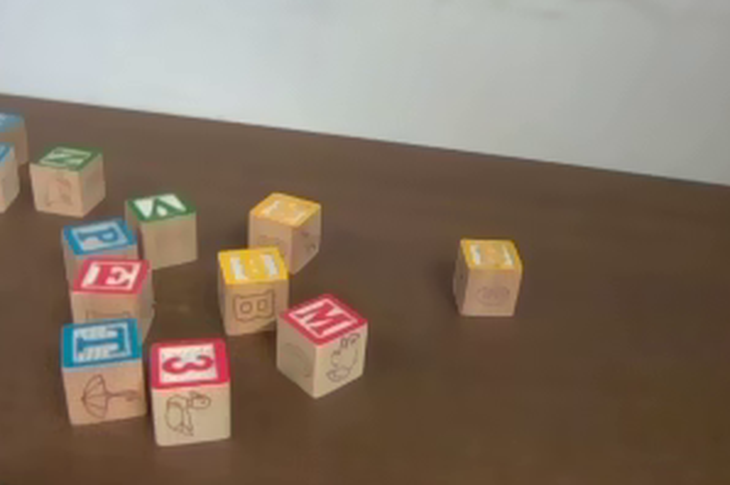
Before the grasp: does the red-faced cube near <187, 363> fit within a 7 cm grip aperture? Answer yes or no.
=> yes
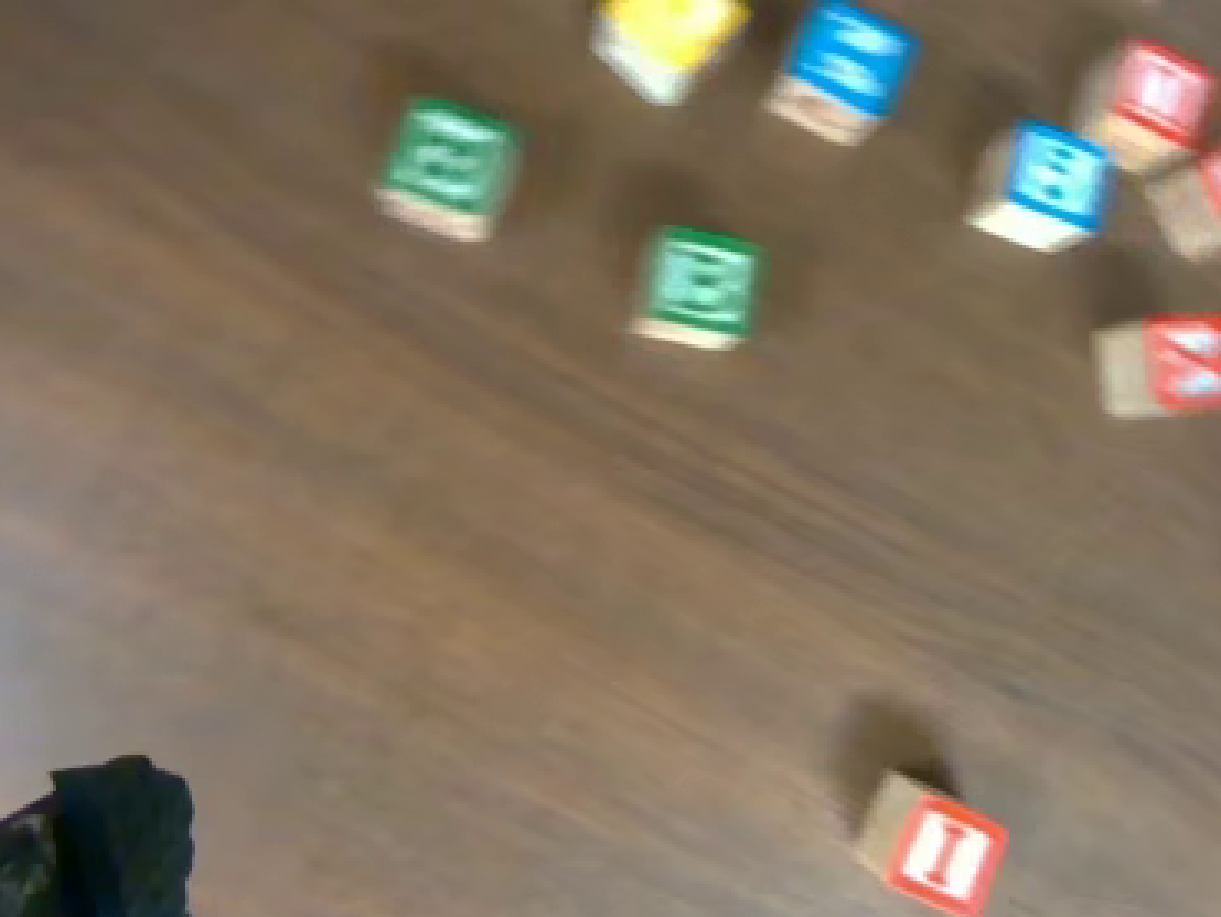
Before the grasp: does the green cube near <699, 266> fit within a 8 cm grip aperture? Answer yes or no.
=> yes
